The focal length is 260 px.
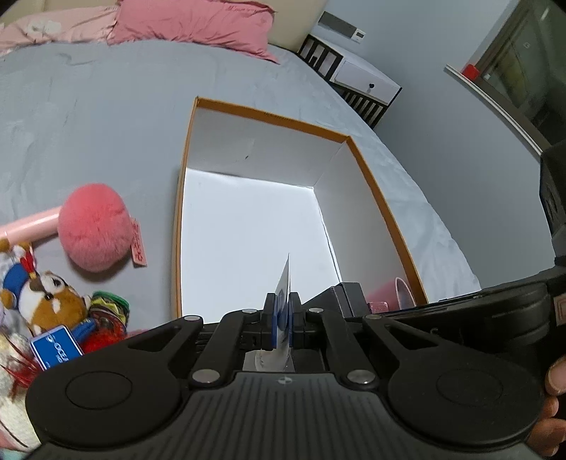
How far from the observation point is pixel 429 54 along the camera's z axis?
113.7 cm

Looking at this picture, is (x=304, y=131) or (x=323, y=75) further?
(x=323, y=75)

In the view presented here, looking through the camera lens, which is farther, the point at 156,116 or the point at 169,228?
the point at 156,116

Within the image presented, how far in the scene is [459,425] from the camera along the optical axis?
3.5cm

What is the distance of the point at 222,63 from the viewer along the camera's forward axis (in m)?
0.689

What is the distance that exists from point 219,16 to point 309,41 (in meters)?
0.581

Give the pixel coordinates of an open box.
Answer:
[352, 212]

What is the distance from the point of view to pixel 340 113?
0.790 m

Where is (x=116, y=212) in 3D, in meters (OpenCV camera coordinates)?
(-0.153, -0.022, 0.206)

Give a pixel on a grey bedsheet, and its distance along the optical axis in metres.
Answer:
(106, 124), 0.351 metres

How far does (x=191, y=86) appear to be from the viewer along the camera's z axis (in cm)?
53.1

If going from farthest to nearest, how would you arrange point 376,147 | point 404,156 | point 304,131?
point 404,156 → point 376,147 → point 304,131

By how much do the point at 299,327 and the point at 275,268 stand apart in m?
0.217

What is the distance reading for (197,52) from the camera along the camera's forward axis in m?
0.695

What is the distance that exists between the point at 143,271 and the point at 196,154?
0.169 meters

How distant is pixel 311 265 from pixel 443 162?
4.221ft

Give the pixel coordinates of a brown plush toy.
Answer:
(49, 301)

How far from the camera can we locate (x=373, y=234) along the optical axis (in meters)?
0.300

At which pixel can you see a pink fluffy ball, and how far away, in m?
(94, 226), 0.186 m

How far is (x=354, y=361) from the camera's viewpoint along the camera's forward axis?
6.5cm

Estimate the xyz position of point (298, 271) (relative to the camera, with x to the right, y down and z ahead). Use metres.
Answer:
(0.018, 0.045, 0.331)

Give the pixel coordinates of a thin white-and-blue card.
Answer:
(285, 283)

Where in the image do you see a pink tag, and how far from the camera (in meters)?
(138, 246), 0.256 meters
